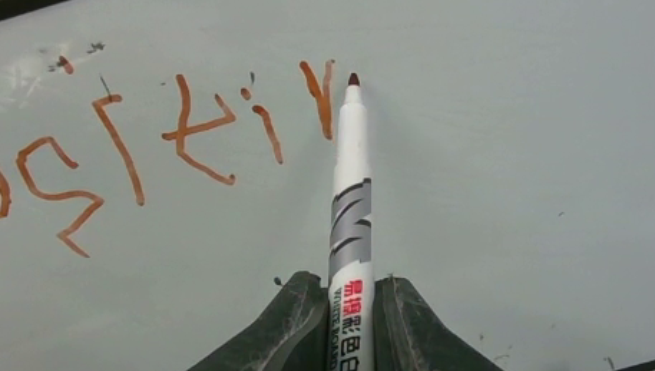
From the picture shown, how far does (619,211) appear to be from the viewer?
8.34 inches

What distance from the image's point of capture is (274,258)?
0.213m

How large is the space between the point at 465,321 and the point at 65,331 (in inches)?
5.77

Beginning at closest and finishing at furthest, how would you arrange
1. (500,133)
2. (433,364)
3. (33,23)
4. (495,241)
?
1. (433,364)
2. (33,23)
3. (500,133)
4. (495,241)

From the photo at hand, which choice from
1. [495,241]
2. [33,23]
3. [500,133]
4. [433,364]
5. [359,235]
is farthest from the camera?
[495,241]

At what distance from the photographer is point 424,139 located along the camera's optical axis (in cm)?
19.3

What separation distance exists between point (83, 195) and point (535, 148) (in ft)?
0.467

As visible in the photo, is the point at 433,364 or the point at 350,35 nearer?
the point at 433,364

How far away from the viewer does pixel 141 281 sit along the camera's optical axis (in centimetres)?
21.5

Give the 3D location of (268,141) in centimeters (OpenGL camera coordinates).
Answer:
(-1.7, 1.3, -19.1)

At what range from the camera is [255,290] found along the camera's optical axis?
0.721ft

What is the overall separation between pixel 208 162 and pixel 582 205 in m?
0.126

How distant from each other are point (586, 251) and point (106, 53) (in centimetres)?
17.2

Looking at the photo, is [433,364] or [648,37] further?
[648,37]

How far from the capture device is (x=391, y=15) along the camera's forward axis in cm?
17.3

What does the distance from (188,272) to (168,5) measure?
0.295 ft

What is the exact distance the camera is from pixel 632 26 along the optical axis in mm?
178

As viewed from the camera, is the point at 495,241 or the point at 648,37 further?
the point at 495,241

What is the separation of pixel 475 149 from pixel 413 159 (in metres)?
0.020

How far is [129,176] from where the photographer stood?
0.194 metres

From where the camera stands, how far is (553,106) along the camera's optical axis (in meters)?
0.189

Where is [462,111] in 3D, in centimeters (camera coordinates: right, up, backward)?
(4.1, 2.3, -18.9)

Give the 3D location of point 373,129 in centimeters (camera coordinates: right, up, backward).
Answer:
(1.4, 1.7, -19.0)
